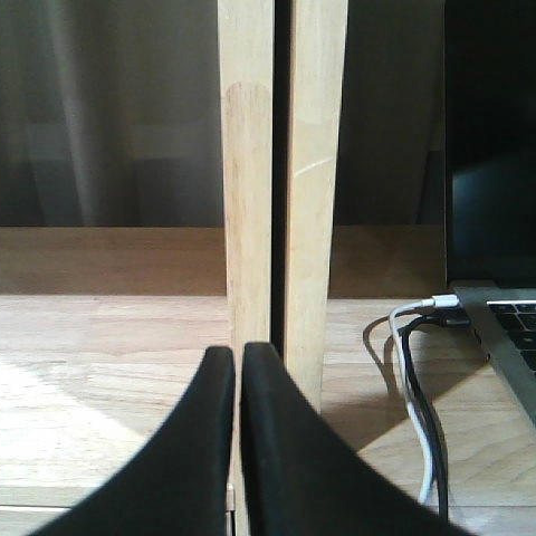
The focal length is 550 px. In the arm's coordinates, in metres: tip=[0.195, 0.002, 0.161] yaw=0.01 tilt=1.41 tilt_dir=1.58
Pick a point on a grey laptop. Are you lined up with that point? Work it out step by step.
Grey laptop: at (525, 60)
Where the gripper would land if lowered straight down: below the image
Gap right in the image ≈ 0.212 m
Gap up in the image ≈ 0.323 m
Image right, in the arm's axes = (cos(yaw), sin(yaw)) = (cos(0.01), sin(0.01)) = (1.000, 0.010)
Image up, in the arm's axes = (-sin(yaw), cos(yaw)) = (-0.010, 1.000)
Move = gap right × image right + gap up × image up = 0.212 × (1.000, 0.010) + 0.323 × (-0.010, 1.000) = (0.209, 0.325) m
Goal = tip + move = (0.195, 0.002) + (0.209, 0.325) = (0.404, 0.327) m
Distance to move = √(0.209² + 0.325²) = 0.386 m
Lined up (within 0.02 m)? 0.386 ≥ 0.02, so no
